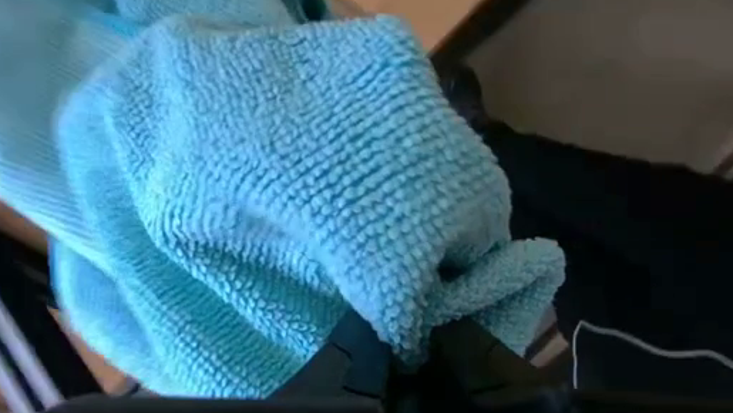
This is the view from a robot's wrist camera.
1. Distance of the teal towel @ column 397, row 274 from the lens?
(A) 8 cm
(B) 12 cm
A
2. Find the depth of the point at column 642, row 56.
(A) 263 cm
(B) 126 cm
B
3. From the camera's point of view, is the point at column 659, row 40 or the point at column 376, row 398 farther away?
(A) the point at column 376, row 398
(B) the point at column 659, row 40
B
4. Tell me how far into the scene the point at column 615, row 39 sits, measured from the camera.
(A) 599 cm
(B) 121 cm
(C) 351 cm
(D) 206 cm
B
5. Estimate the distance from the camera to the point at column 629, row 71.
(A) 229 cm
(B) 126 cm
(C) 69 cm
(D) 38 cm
B
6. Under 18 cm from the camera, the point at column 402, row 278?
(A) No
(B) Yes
B
